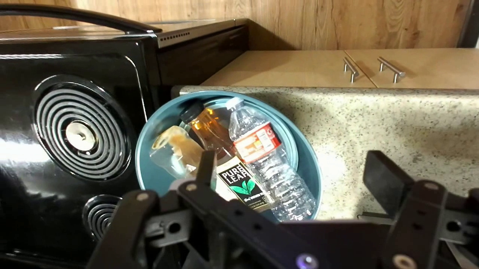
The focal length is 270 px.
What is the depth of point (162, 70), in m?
0.495
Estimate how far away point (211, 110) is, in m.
0.438
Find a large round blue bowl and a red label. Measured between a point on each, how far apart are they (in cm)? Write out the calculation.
Large round blue bowl: pixel (155, 179), depth ~ 46.8 cm
Red label: pixel (255, 145), depth ~ 38.1 cm
Offset in the image plane ~ 17.7 cm
Depth offset = 46.8 - 38.1 = 8.7 cm
Total distance = sqrt(offset in the image plane**2 + depth offset**2) = sqrt(17.7**2 + 8.7**2) = 19.7 cm
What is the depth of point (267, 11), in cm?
119.7
